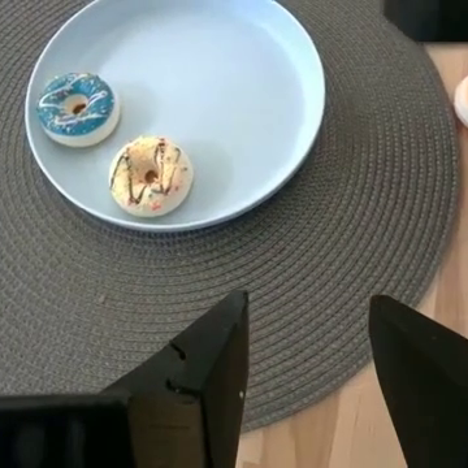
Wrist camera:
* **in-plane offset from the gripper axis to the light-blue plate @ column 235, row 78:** 38 millimetres to the left / 60 millimetres up
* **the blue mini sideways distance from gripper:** 136 millimetres to the left
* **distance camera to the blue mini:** 261 millimetres
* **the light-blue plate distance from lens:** 279 millimetres
